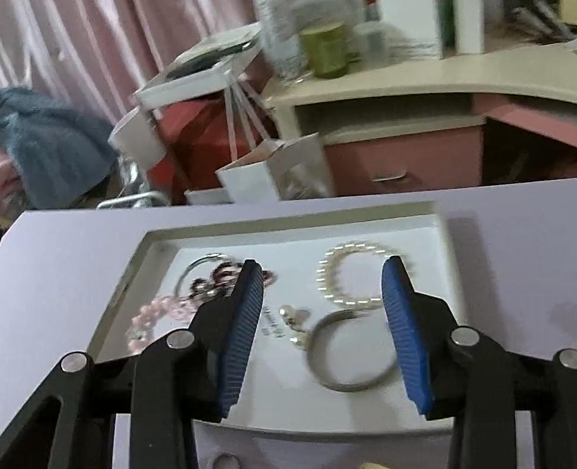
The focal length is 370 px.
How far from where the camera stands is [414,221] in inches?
12.18

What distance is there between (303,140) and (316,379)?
1.590 feet

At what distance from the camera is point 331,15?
1.945 feet

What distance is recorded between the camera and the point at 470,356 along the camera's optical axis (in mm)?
72

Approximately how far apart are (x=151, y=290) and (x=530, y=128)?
612 mm

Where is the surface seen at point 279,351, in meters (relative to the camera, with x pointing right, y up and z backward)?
(-0.008, -0.090, -0.272)

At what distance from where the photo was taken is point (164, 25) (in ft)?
2.940

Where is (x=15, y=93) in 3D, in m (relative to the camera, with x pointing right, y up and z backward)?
(-0.965, 0.430, -0.949)

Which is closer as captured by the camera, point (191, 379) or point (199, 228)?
point (191, 379)

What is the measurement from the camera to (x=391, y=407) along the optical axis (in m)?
0.215

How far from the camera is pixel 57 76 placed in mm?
1070

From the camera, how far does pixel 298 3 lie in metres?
0.582

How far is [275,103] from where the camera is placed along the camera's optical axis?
24.72 inches

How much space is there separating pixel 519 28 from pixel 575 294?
659 millimetres

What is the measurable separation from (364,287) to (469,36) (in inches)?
21.75

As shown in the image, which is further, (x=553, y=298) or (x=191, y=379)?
(x=553, y=298)

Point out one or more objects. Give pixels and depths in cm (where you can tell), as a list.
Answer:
- small ring (229, 467)
- plain metal bangle (351, 352)
- pearl bracelet (354, 275)
- small silver charm (294, 319): 28.9 cm

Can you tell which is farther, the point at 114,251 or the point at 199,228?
the point at 114,251
